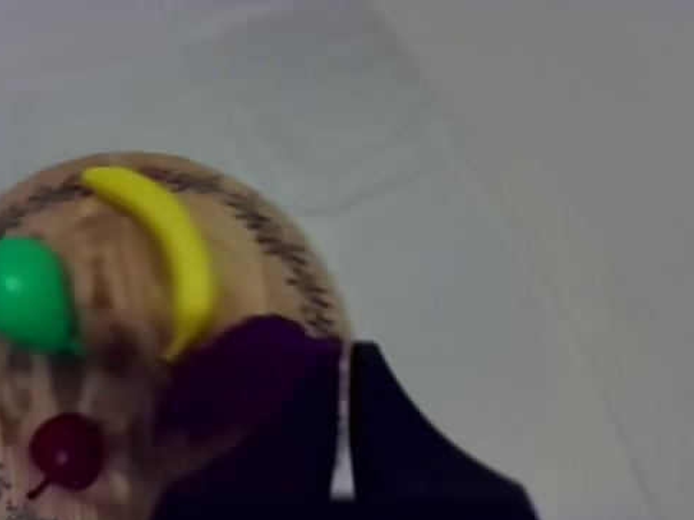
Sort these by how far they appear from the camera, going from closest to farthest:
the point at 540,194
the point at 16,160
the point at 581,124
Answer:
1. the point at 16,160
2. the point at 581,124
3. the point at 540,194

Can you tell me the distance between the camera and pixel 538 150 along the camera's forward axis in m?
0.48

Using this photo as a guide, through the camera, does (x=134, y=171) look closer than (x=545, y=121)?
Yes

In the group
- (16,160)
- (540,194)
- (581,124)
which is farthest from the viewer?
(540,194)

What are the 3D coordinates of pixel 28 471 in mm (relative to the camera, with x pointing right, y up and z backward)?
(-204, -134, -295)

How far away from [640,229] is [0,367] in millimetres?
500

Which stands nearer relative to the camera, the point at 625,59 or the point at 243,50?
the point at 625,59

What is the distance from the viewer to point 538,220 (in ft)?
1.64

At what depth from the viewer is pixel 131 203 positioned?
35.6cm

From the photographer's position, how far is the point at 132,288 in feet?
1.21

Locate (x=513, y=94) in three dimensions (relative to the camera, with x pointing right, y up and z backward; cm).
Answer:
(15.1, 15.2, -47.9)

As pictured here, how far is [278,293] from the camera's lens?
0.40 meters

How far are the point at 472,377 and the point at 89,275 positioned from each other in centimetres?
30.6

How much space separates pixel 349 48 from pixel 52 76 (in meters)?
0.28

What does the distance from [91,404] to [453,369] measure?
0.909 feet

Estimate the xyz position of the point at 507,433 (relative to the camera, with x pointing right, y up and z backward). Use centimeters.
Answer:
(13.4, -14.5, -43.8)

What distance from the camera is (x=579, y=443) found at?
0.46 m

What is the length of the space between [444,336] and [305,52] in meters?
0.29

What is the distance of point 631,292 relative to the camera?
1.472 ft

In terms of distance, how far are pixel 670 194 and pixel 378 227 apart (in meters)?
0.25

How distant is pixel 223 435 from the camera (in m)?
0.34

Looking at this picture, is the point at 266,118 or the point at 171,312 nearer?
the point at 171,312

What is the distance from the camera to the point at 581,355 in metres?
0.49
